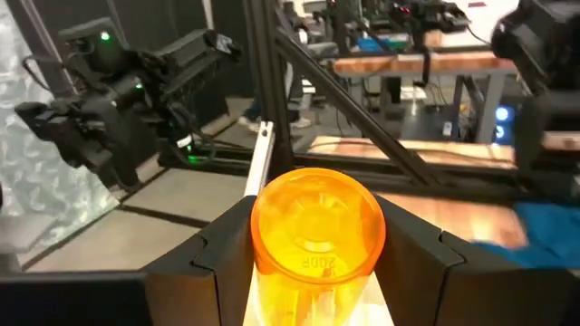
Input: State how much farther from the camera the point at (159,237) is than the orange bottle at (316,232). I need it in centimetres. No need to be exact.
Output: 170 centimeters, approximately.
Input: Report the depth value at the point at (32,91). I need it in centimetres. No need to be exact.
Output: Its depth is about 185 centimeters.
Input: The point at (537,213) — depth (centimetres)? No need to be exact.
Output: That's 33 centimeters.
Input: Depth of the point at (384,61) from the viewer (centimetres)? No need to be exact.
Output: It's 138 centimeters away.
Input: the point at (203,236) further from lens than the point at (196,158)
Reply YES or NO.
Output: NO.
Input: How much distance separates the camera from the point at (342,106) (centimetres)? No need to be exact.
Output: Somewhere near 41 centimeters.
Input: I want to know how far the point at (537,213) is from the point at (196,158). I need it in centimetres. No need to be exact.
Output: That's roughly 54 centimeters.
